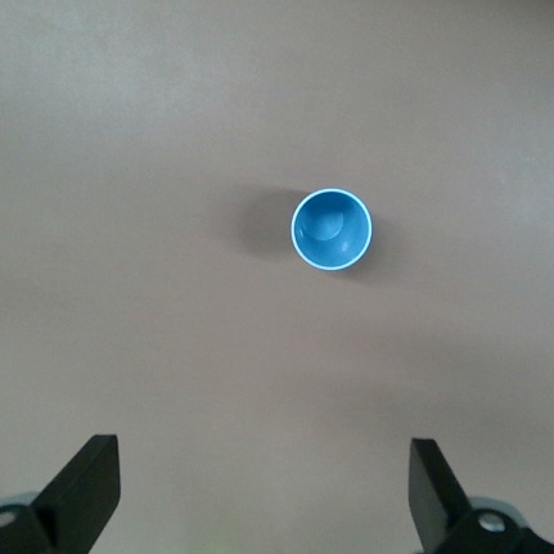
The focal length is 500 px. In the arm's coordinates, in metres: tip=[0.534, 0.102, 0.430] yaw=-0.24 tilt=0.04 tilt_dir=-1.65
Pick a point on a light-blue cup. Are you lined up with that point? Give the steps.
Light-blue cup: pixel (330, 220)
Spot straight below the gripper: (286, 261)
Offset right in the picture ≈ 0.053 m
Offset up in the picture ≈ 0.048 m
Picture right, in the arm's axes = (cos(yaw), sin(yaw)) = (cos(-0.24), sin(-0.24)) = (0.971, -0.238)
Picture up, in the arm's axes = (-sin(yaw), cos(yaw)) = (0.238, 0.971)
Move = offset right * picture right + offset up * picture up = 0.053 * (0.971, -0.238) + 0.048 * (0.238, 0.971) = (0.063, 0.034) m
Goal = tip + move = (0.534, 0.102) + (0.063, 0.034) = (0.597, 0.136) m
Distance to move = sqrt(0.063^2 + 0.034^2) = 0.072 m
Lined up (within 0.02 m)? 0.072 >= 0.02, so no
